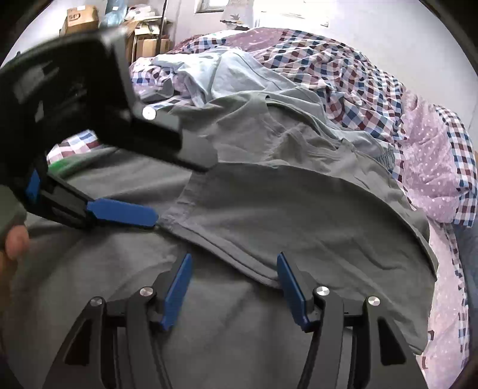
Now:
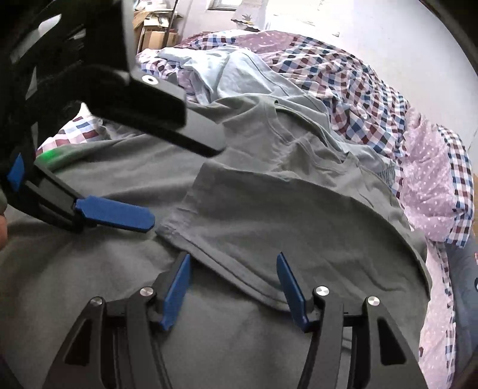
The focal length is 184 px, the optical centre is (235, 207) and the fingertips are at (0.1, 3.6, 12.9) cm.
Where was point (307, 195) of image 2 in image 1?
[299, 181]
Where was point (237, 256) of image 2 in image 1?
[233, 239]
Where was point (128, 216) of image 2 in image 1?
[135, 215]
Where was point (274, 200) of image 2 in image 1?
[265, 187]
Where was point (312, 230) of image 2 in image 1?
[305, 213]
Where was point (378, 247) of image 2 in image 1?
[375, 226]
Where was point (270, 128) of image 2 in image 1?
[262, 123]
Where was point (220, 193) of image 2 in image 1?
[215, 186]
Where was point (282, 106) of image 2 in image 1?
[273, 100]
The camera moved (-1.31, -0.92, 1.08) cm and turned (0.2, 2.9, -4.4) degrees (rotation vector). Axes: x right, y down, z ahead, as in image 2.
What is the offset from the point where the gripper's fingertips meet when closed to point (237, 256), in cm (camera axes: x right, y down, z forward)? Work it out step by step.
Match in image 1: (233, 239)
Lens distortion: small
Without the rotation = (233, 239) rotated by (-0.2, -2.9, 4.4) degrees = (221, 239)
Shift in y = 239 - 256 = -17 px
Pixels from centre = 239 - 207 = 32 px
Depth = (focal length * move down - pixels from centre * move ahead) / shift = (184 * (-0.92) - 32 * 1.08) / (-17) = (-169.28 - 34.56) / (-17) = -203.84 / (-17) = 12.0 cm
Right of the camera = (x - centre x) * depth / focal length = (237 - 235) * 12.0 / 184 = 0.1 cm
Down from the camera = (y - centre y) * depth / focal length = (256 - 207) * 12.0 / 184 = 3.2 cm
Offset = (right, down, depth) - fingertips = (0.1, 3.2, 12.0) - (0.1, 3.6, 12.9) = (0.0, -0.4, -0.9) cm
Between the fingers? yes
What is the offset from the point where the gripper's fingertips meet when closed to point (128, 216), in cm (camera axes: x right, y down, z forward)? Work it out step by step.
Match in image 1: (135, 215)
Lens distortion: too large to triangulate
Depth ≈ 11.5 cm
Right of the camera ≈ -7.6 cm
Down from the camera ≈ 0.6 cm
Offset = (right, down, depth) - fingertips = (-7.6, 0.6, 11.5) - (0.1, 3.6, 12.9) = (-7.7, -3.0, -1.4) cm
Between the fingers? no
